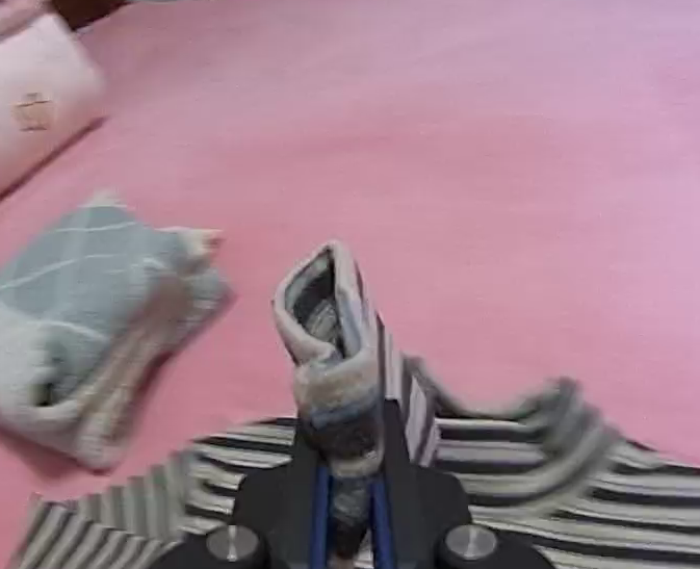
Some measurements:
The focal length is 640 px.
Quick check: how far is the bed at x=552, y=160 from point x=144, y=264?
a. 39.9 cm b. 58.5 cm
a
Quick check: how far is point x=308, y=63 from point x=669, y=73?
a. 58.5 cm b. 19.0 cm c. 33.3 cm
a
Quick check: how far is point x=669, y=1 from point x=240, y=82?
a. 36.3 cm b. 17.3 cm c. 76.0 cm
c
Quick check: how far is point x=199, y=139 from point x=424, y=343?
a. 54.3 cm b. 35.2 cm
a
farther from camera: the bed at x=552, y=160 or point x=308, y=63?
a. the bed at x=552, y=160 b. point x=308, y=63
b
